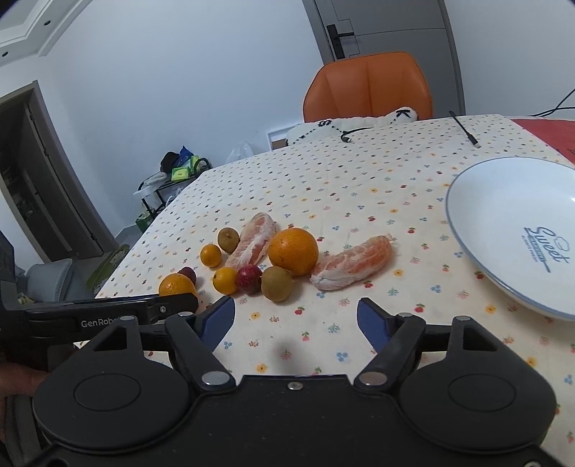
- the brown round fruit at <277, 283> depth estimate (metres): 0.21
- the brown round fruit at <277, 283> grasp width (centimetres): 3
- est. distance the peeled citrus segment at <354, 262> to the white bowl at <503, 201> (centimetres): 17
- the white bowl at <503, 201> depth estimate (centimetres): 20
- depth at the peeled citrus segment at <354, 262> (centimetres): 20
